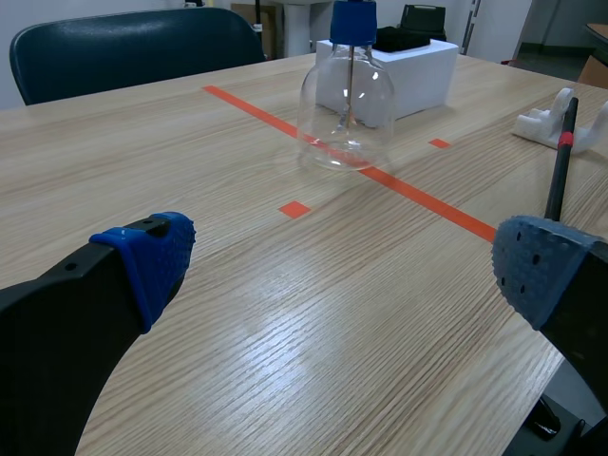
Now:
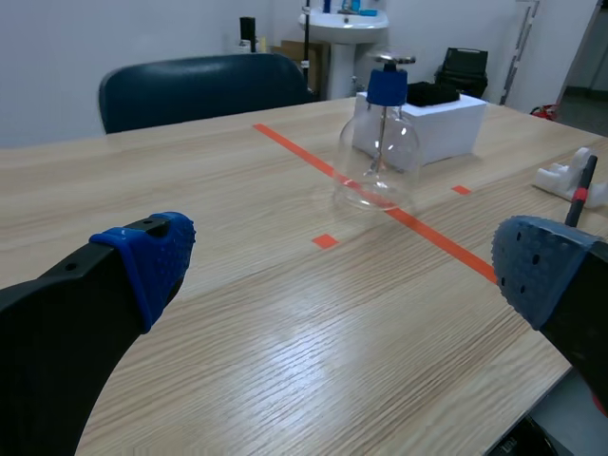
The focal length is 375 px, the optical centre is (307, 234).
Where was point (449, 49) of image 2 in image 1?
[406, 6]
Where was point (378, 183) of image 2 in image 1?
[349, 141]
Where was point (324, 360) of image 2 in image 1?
[305, 352]
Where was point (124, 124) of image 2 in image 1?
[50, 94]
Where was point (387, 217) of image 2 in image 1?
[362, 177]
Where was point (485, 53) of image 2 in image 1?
[443, 9]
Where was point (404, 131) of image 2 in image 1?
[375, 76]
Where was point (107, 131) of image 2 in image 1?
[28, 102]
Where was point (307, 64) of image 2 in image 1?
[260, 27]
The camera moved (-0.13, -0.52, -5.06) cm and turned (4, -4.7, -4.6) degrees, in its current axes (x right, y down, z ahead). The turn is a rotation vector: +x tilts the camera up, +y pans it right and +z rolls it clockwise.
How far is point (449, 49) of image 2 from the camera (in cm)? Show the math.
Same point in image 1: (406, 6)
Lens distortion: small
Without the rotation = (406, 6) rotated by (-4, 4.7, 4.6) degrees = (452, 45)
Shift in y = 45 - 49 = -4 px, too small to triangulate
Depth by eye ≈ 247.2 cm
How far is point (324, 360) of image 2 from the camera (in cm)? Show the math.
Same point in image 1: (305, 352)
Lens distortion: small
Without the rotation = (305, 352) rotated by (-4, 4.7, 4.6) degrees = (325, 382)
Shift in y = 382 - 360 = 22 px
Pixels from centre = 382 - 234 = 148 px
Depth = (focal length · move down - pixels from centre · move ahead) / shift = (375 · (-0.52) - 148 · (-5.06)) / 22 = (-195 - (-748.88)) / 22 = 553.88 / 22 = 25.2 cm
